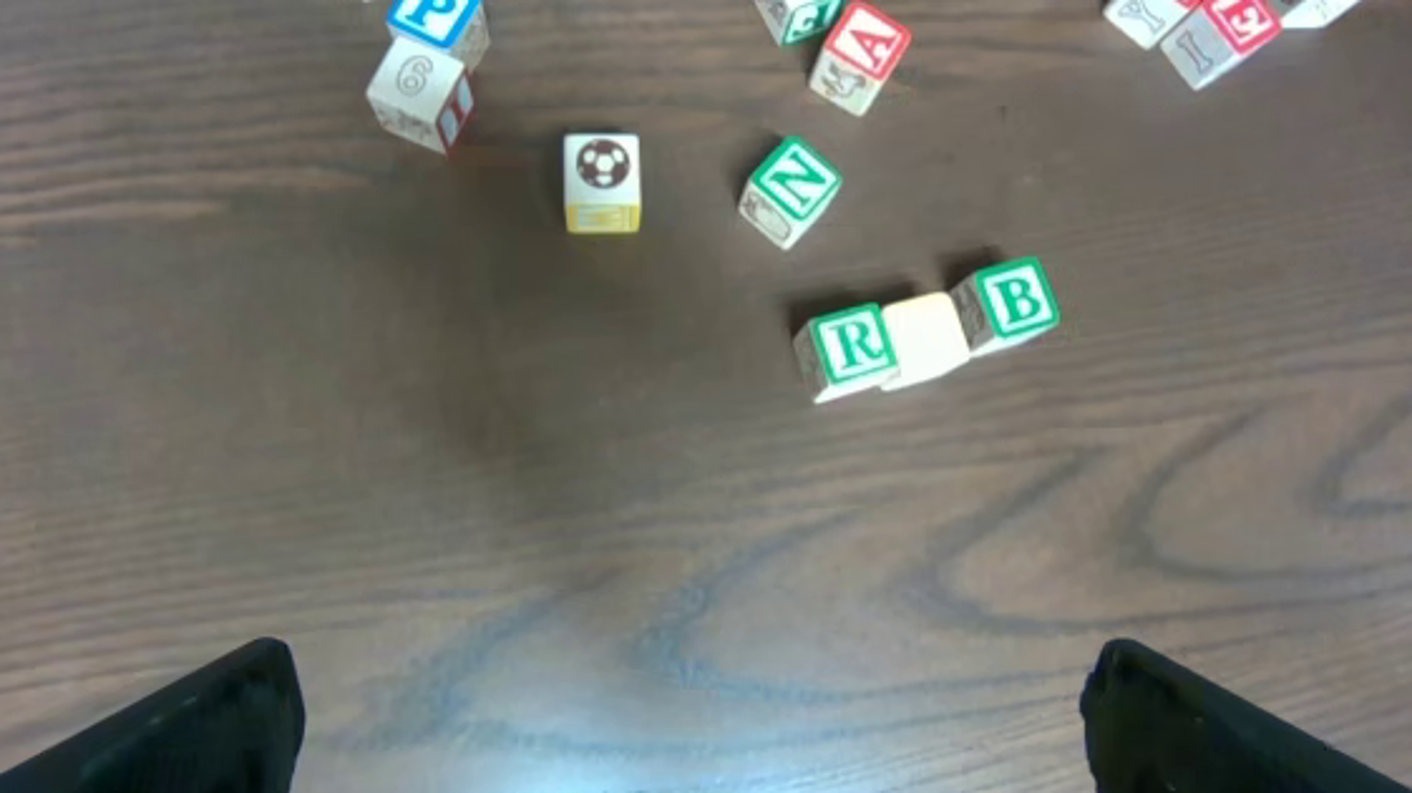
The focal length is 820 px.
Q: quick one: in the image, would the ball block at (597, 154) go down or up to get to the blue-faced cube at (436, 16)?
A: Up.
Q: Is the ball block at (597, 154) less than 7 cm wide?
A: Yes.
